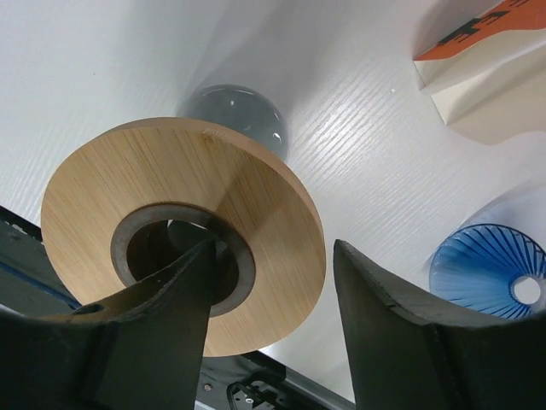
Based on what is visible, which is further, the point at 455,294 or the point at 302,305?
the point at 455,294

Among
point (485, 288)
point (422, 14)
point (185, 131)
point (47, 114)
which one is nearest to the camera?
point (185, 131)

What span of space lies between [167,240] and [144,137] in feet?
0.200

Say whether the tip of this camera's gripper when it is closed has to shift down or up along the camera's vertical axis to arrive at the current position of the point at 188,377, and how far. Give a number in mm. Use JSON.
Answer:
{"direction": "down", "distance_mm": 34}

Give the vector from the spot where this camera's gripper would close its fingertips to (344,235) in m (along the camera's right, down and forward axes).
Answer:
(0.061, 0.008, 0.149)

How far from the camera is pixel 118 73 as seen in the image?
0.783ft

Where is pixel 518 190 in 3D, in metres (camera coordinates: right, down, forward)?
(0.193, -0.014, 0.264)

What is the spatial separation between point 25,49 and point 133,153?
19.8cm

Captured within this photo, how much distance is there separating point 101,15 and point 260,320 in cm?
22.1

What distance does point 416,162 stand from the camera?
0.258 metres

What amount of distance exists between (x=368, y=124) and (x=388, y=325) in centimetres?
19.8

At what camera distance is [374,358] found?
85 millimetres

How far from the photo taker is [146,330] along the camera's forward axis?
6.8cm

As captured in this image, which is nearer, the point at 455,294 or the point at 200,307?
the point at 200,307

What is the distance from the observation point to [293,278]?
14.1 centimetres

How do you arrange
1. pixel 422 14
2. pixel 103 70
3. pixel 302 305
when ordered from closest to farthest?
pixel 302 305
pixel 422 14
pixel 103 70

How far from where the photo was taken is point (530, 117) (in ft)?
0.770

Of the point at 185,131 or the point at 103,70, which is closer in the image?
the point at 185,131

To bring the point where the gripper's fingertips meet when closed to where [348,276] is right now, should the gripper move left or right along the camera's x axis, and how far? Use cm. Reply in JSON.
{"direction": "right", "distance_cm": 2.6}

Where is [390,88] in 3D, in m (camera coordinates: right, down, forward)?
(0.079, -0.083, 0.232)

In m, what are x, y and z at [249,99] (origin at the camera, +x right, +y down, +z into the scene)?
(-0.020, -0.077, 0.240)

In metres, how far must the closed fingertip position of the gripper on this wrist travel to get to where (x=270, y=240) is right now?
0.019

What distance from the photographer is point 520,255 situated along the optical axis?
0.275 metres

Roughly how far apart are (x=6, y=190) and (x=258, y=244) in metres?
0.293

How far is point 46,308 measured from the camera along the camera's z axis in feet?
1.219

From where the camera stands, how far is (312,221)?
0.415ft

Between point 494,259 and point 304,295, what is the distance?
217 mm
